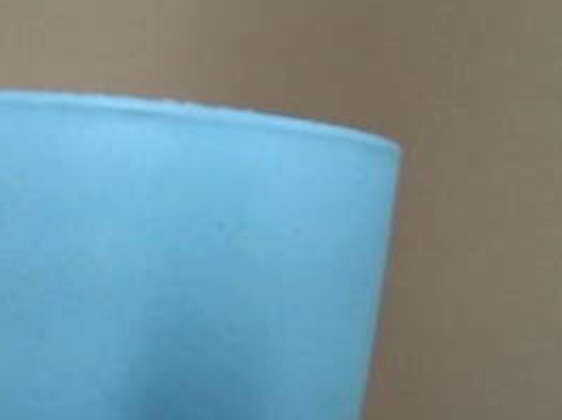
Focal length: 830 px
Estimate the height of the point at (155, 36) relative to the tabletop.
0 millimetres

